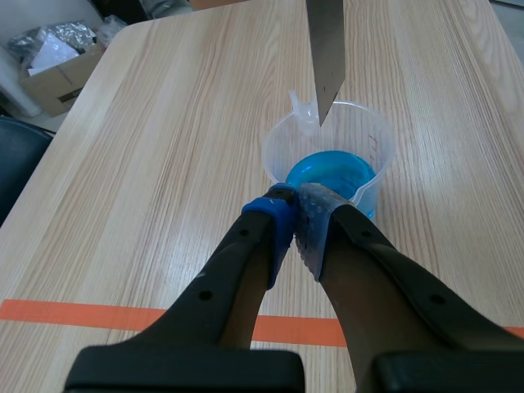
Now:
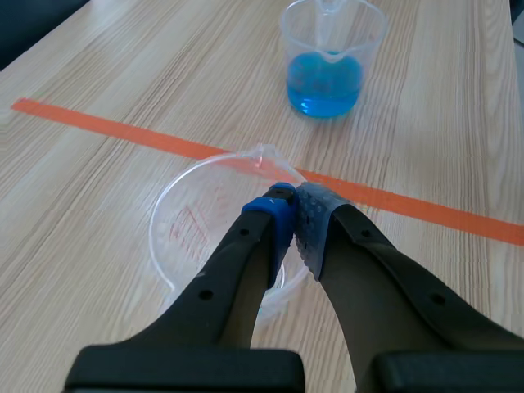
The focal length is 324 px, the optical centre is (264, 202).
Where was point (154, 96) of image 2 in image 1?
[146, 255]
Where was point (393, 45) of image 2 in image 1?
[388, 100]
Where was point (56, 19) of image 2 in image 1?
[20, 177]
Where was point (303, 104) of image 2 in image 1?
hidden
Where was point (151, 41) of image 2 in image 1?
[123, 178]
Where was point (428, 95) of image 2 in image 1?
[453, 158]
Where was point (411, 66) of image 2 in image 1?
[418, 123]
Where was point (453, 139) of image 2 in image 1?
[507, 214]
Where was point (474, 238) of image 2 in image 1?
out of view
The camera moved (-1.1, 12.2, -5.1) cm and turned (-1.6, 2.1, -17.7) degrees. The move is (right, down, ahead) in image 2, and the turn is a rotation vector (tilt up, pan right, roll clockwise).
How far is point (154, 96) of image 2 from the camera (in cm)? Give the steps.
In image 1: (146, 255)
Lens distortion: small
Without the rotation = (146, 255) rotated by (1.6, -2.1, 17.7) degrees = (124, 206)
Disparity in y = 206 - 96 = 110 px
Pixels from centre = 206 - 202 = 4 px
Depth = (focal length * move down - pixels from centre * move ahead) / disparity = (324 * 12.2 - 4 * (-5.1)) / 110 = (3952.8 - (-20.4)) / 110 = 3973.2 / 110 = 36.1 cm
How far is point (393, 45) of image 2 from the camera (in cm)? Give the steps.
In image 1: (388, 100)
Lens distortion: small
Without the rotation = (388, 100) rotated by (1.6, -2.1, 17.7) degrees = (402, 132)
Disparity in y = 132 - 45 = 87 px
Pixels from centre = 132 - 202 = -70 px
Depth = (focal length * move down - pixels from centre * move ahead) / disparity = (324 * 12.2 - (-70) * (-5.1)) / 87 = (3952.8 - 357) / 87 = 3595.8 / 87 = 41.3 cm
